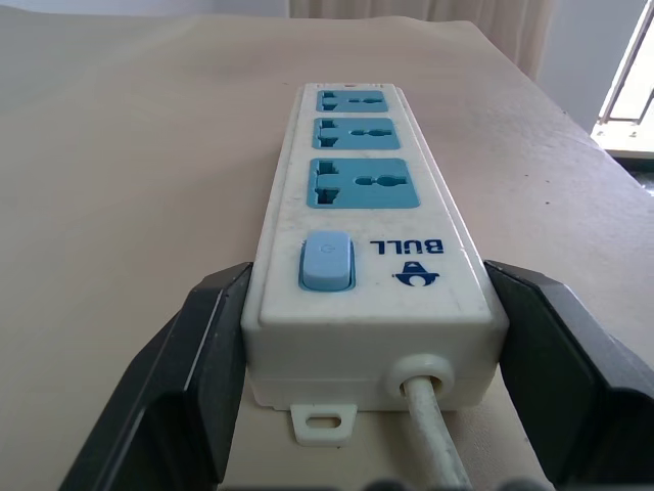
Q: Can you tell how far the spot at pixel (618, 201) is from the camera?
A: 7.4 inches
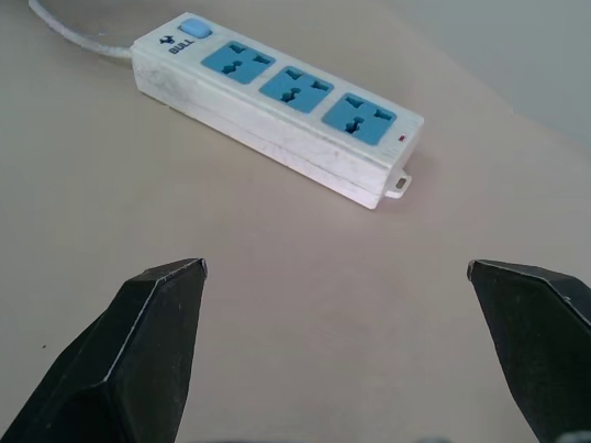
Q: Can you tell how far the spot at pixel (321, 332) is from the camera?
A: 8.2 inches
